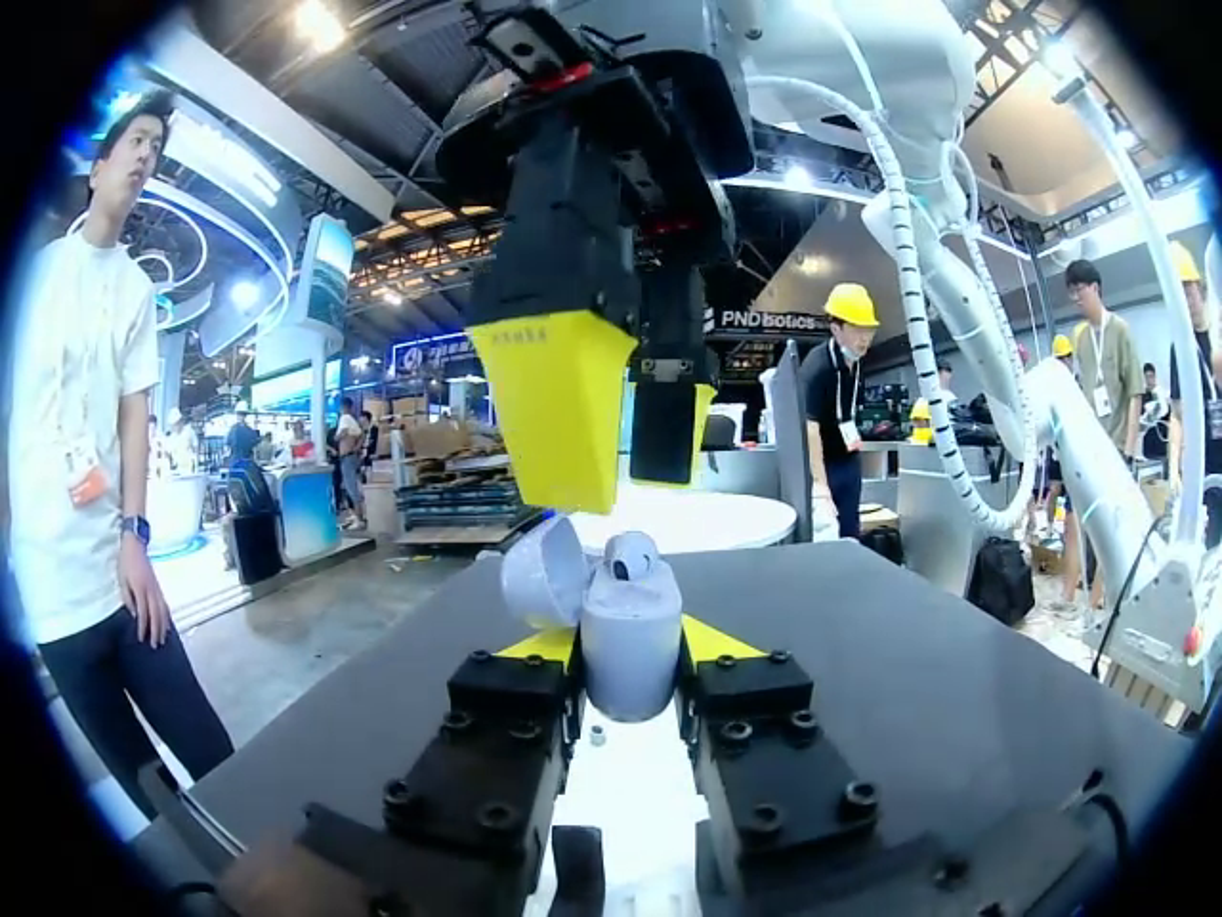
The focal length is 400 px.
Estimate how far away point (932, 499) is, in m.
1.684
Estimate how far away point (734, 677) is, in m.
0.079
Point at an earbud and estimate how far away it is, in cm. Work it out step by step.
Location: (631, 554)
Edges: (604, 555), (657, 555)
Size in the image = 657 - 604 = 53 px
Physical size ~ 1.4 cm
Depth = focal length * physical size / size in the image = 400 * 1.4 / 53 = 10.6 cm
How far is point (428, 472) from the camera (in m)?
2.995
